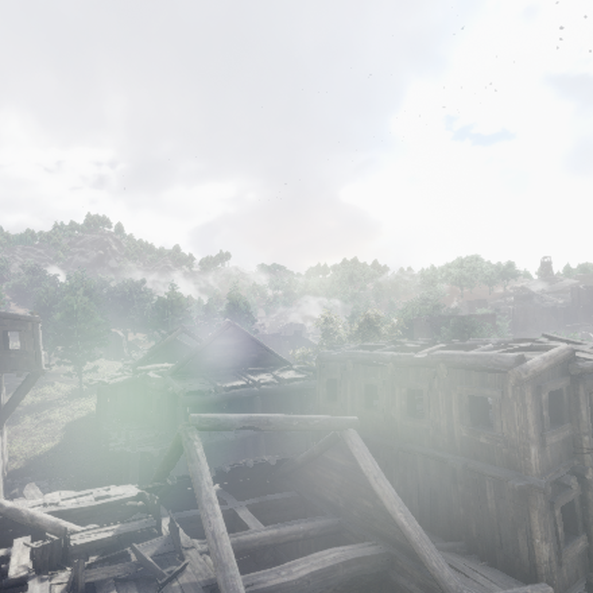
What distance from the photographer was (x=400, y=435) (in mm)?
14469

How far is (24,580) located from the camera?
8680 mm

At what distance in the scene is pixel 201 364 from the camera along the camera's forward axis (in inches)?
1000

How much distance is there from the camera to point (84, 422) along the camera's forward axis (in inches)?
1221

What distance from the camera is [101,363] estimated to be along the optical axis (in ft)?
184

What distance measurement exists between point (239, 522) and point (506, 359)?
879 centimetres

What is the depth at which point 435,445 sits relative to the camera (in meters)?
13.2

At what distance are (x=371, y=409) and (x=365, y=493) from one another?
4.31 m

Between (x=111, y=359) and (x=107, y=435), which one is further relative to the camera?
(x=111, y=359)

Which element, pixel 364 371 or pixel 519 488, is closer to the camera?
pixel 519 488

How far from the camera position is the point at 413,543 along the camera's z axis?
9.91 m

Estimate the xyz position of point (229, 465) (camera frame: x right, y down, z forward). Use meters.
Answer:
(-2.22, 5.60, 13.87)

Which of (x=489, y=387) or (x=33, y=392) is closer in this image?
(x=489, y=387)

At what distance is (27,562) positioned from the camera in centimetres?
928

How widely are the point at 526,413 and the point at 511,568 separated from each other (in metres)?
4.02

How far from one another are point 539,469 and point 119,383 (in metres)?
23.4

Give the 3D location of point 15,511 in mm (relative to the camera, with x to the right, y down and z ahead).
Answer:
(-8154, 6266, 11839)

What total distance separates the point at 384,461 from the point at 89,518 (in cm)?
989

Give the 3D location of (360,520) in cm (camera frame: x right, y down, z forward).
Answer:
(172, 622, 1184)

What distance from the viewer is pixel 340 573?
9847 mm

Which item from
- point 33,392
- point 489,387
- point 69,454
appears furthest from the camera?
point 33,392

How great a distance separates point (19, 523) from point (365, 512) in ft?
33.6

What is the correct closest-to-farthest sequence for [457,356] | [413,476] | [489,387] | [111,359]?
[489,387]
[457,356]
[413,476]
[111,359]
